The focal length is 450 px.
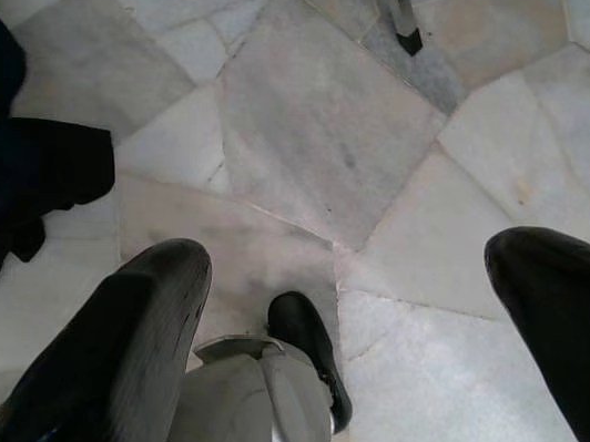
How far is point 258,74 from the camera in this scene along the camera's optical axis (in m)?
0.639

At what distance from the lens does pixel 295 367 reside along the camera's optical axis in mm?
316

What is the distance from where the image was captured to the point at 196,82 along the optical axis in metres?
0.646

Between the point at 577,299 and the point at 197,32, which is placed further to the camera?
the point at 197,32

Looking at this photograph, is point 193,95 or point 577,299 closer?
point 577,299

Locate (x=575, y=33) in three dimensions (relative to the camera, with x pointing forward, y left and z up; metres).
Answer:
(0.610, -0.375, 0.251)

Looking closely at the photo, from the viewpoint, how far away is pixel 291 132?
632 mm

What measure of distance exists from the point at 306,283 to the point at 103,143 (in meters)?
0.358

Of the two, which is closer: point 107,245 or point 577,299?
point 577,299

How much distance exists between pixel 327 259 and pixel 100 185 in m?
0.344

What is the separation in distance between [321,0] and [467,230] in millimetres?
379

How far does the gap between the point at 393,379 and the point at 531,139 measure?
1.233 ft

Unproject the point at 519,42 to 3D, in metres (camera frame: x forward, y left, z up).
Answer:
(0.614, -0.303, 0.241)

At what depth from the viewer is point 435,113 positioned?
0.618 meters

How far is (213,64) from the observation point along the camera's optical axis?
645mm

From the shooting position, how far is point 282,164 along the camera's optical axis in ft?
2.072

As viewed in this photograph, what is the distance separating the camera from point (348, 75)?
0.628m

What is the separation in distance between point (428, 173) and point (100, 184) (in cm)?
46.5

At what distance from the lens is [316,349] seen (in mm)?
578

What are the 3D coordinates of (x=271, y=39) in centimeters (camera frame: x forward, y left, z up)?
(63.8, 3.4, 25.7)

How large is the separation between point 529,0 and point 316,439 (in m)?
0.621
